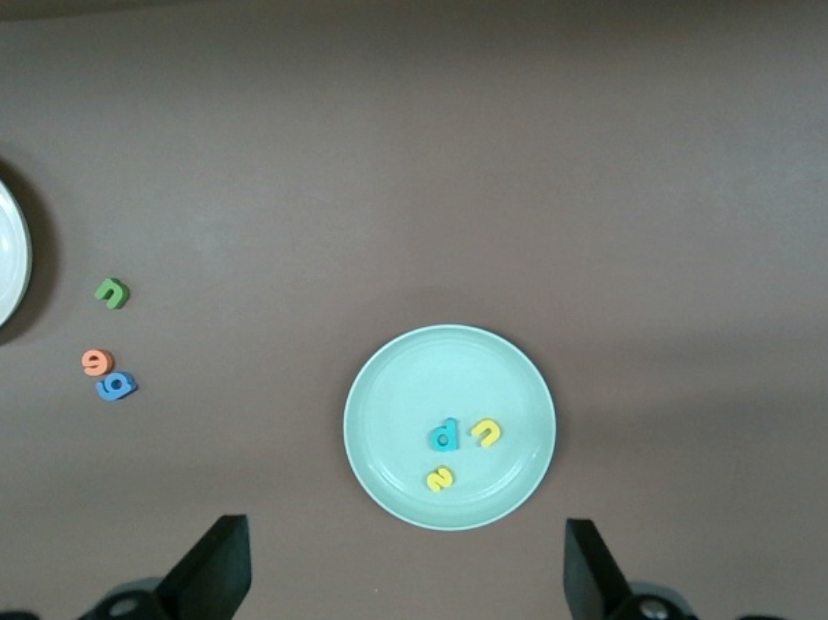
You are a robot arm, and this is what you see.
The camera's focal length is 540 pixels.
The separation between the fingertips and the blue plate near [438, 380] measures 353 millimeters.
